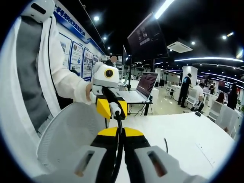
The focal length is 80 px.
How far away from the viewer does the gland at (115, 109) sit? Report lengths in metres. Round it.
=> 0.14
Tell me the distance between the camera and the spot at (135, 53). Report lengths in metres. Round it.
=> 0.86
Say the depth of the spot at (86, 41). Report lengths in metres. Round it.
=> 2.23
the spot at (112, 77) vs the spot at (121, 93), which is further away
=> spot at (121, 93)
